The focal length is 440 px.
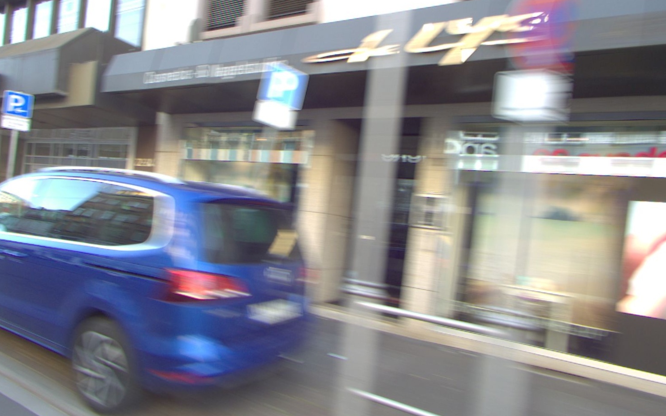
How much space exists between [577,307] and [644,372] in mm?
995

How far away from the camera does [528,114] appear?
7.66 feet

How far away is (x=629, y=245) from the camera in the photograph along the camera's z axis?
512cm

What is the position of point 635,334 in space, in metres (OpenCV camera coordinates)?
(3.26, 1.33, 5.00)

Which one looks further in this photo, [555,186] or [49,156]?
[49,156]

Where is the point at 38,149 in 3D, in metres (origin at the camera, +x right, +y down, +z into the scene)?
(-10.17, -1.95, 14.64)

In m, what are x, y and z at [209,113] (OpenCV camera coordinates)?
(-2.31, -1.69, 8.16)

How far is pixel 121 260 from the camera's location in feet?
9.79

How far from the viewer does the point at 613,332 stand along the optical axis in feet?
16.8

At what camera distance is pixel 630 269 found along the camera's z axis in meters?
5.09

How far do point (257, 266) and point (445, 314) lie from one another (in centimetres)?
402

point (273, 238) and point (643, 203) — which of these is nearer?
point (273, 238)

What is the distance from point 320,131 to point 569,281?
4000 mm

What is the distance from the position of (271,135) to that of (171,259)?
18.5 feet

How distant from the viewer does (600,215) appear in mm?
5771

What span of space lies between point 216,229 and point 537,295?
4.17 metres

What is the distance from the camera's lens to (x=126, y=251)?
2.96 meters

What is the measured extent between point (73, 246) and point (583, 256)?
5.75m

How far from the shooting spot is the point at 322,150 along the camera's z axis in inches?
277

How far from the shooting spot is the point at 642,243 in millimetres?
5145

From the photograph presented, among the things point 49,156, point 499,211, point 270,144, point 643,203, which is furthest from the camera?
point 49,156

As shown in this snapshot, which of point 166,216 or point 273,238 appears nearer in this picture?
point 166,216

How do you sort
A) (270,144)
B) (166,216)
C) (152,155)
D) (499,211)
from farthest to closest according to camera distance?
(152,155) > (270,144) > (499,211) > (166,216)
